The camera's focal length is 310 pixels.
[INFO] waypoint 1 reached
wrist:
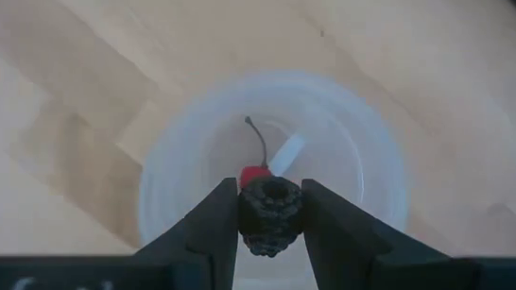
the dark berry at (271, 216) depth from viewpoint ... 9.0 centimeters
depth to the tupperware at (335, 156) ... 20.5 centimeters
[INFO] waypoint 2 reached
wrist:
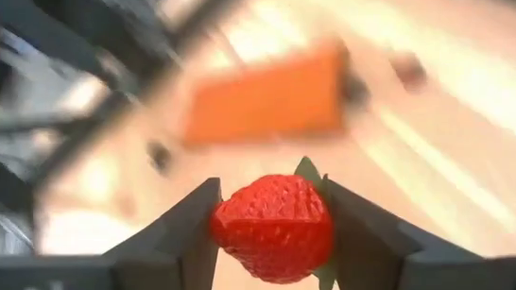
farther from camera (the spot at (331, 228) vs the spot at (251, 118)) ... the spot at (251, 118)
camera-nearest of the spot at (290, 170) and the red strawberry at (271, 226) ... the red strawberry at (271, 226)
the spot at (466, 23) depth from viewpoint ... 30.4 centimeters
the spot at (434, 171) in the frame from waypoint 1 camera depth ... 21.4 centimeters
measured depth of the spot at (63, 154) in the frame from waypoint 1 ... 18.4 centimeters
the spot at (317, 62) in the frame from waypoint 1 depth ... 19.6 centimeters
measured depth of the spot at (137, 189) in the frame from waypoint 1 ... 19.2 centimeters
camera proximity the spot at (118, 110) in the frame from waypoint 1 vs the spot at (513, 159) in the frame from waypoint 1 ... the spot at (118, 110) in the frame from waypoint 1
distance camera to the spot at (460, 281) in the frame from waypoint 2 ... 4.5 centimeters
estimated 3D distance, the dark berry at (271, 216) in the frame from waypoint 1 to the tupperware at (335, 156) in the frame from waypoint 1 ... 12.5 centimeters
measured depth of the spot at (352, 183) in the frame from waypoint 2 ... 29.7 centimeters
